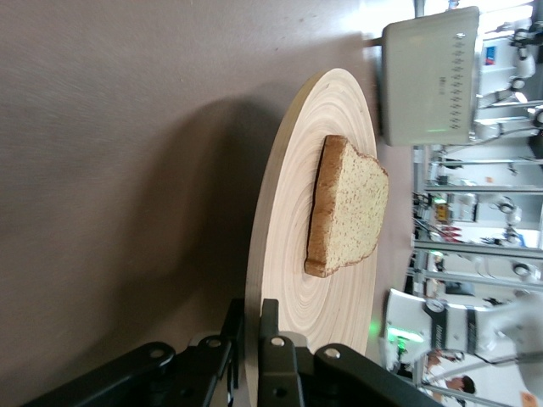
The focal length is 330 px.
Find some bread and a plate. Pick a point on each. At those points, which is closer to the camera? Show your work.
Bread: at (353, 209), depth ≈ 29.7 cm
Plate: at (293, 220), depth ≈ 23.8 cm
Compare the depths: 23.8 < 29.7
Closer: plate
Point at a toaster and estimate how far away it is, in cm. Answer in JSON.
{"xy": [428, 76], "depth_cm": 61.9}
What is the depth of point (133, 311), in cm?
16.5
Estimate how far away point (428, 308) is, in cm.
82.5
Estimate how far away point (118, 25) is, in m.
0.152
